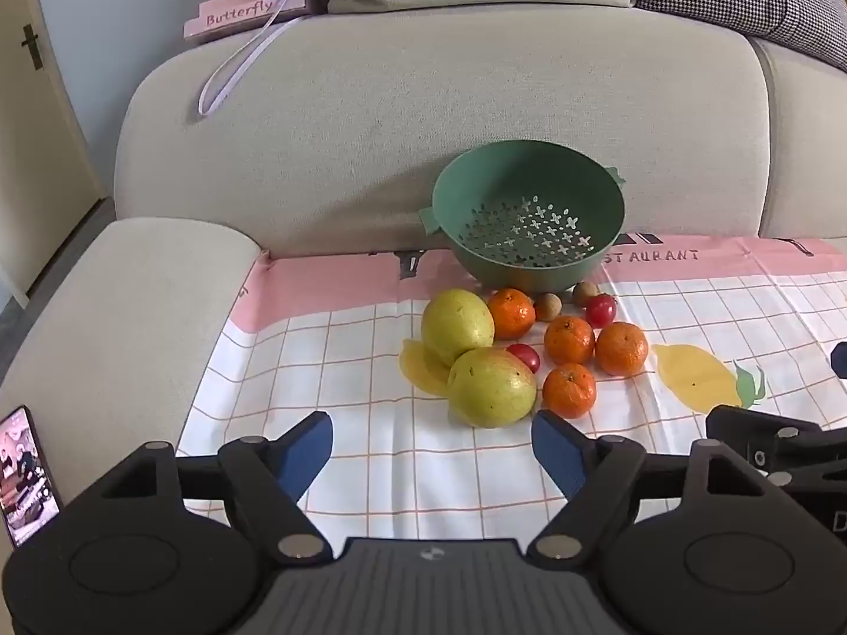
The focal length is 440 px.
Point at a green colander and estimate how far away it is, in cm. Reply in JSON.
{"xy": [532, 214], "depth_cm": 52.0}
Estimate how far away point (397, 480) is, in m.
0.318
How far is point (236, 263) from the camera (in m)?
0.517
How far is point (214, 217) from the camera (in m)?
0.543
